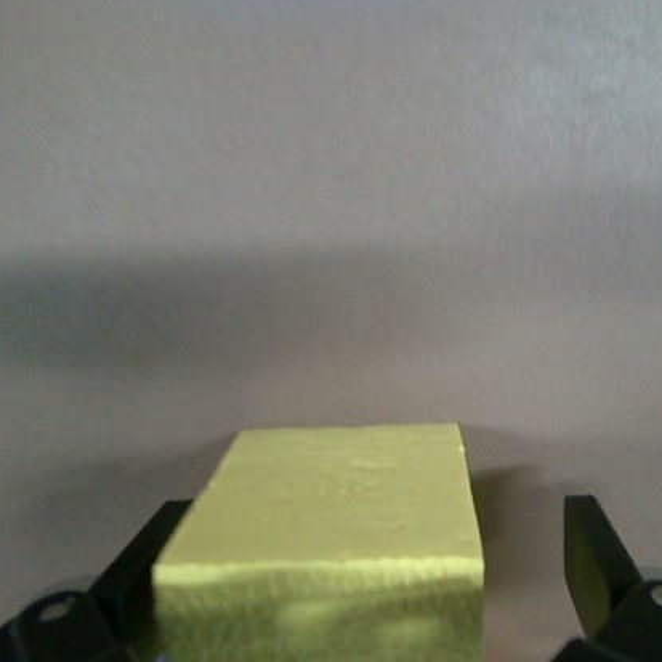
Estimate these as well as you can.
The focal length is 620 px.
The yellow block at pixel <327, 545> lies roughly 2.2 in from the fingertips.
